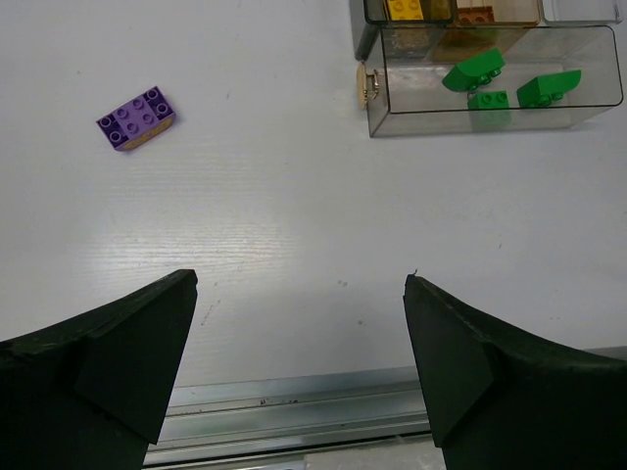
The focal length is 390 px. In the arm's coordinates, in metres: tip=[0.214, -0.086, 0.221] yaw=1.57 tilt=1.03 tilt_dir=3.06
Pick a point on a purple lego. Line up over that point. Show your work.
Purple lego: pixel (140, 119)
Spot straight below the gripper: (280, 287)
Offset right in the image: about -0.129 m
Offset up in the image: about 0.148 m
Image right, in the arm's axes = (cos(yaw), sin(yaw)) = (cos(1.57), sin(1.57)) = (0.001, 1.000)
Image up, in the arm's axes = (-sin(yaw), cos(yaw)) = (-1.000, 0.001)
Move = offset right * image right + offset up * image up = -0.129 * (0.001, 1.000) + 0.148 * (-1.000, 0.001) = (-0.148, -0.129) m
Goal = tip + move = (0.214, -0.086) + (-0.148, -0.129) = (0.066, -0.215) m
Length of the move = sqrt((-0.148)^2 + (-0.129)^2) = 0.196 m
Already lined up (within 0.02 m)? 0.196 >= 0.02, so no
